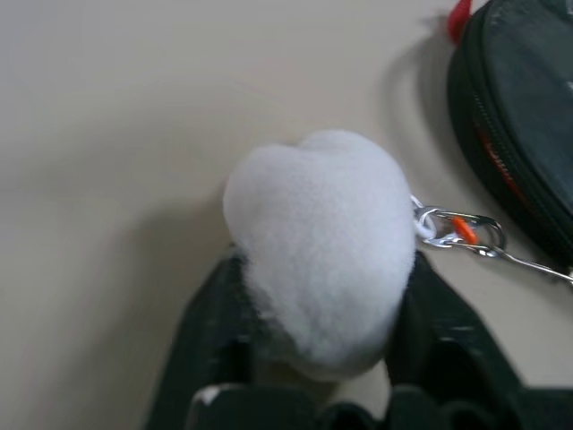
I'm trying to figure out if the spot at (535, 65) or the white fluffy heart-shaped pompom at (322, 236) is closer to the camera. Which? The white fluffy heart-shaped pompom at (322, 236).
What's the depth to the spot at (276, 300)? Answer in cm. ~7 centimetres.
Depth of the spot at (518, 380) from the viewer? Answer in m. ~0.06 metres.
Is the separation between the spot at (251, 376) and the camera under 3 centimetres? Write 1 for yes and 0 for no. 0
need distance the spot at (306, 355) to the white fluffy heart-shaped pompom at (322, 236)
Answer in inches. ~1 inch.
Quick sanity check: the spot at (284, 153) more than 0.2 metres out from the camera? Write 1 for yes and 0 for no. 0
